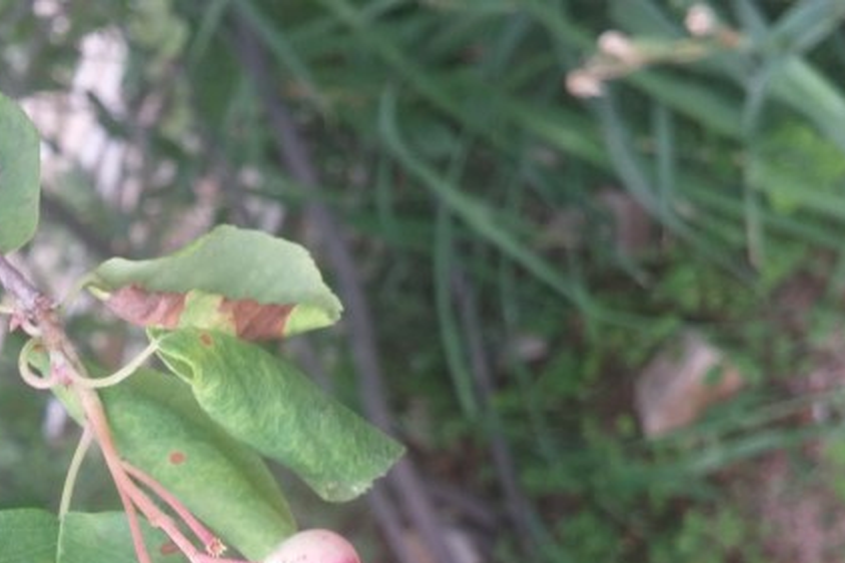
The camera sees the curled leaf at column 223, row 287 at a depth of 20.0 cm.
